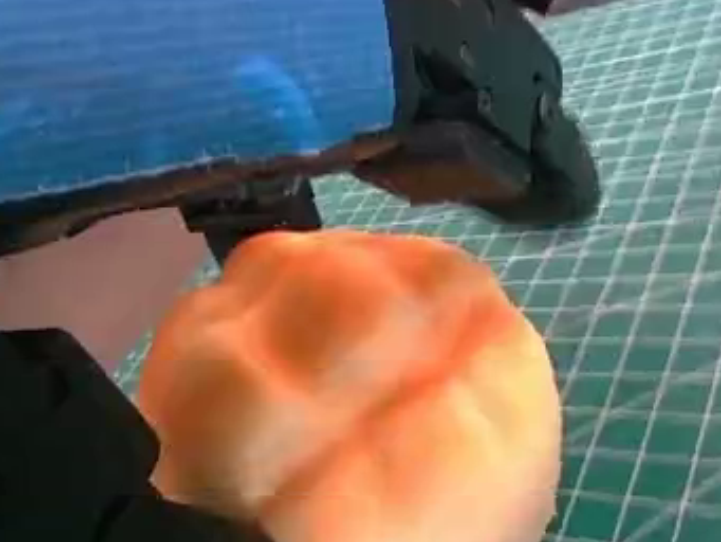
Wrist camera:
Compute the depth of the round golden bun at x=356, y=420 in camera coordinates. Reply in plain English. Along the camera's viewing axis, the round golden bun at x=356, y=420 is 13.2 cm out.
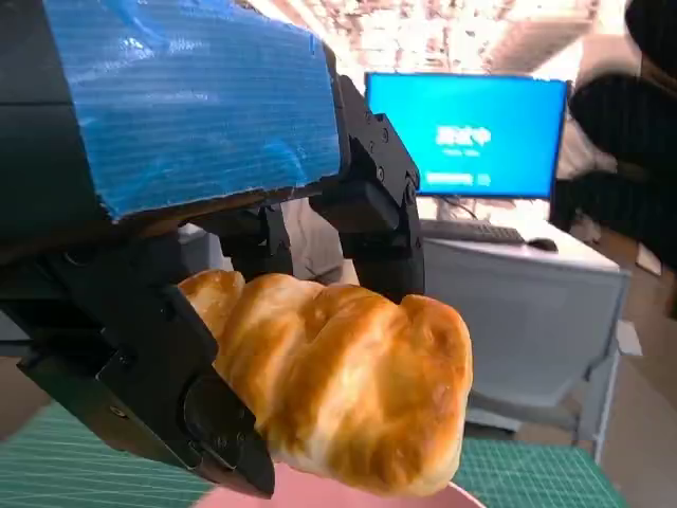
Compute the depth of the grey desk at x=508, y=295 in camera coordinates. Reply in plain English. Along the camera's viewing axis, the grey desk at x=508, y=295 is 94.0 cm out.
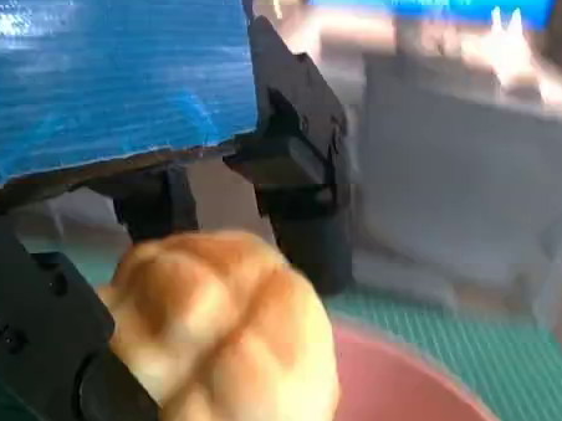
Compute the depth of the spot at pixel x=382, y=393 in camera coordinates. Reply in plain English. Along the camera's viewing axis, the spot at pixel x=382, y=393 is 26.4 cm out.
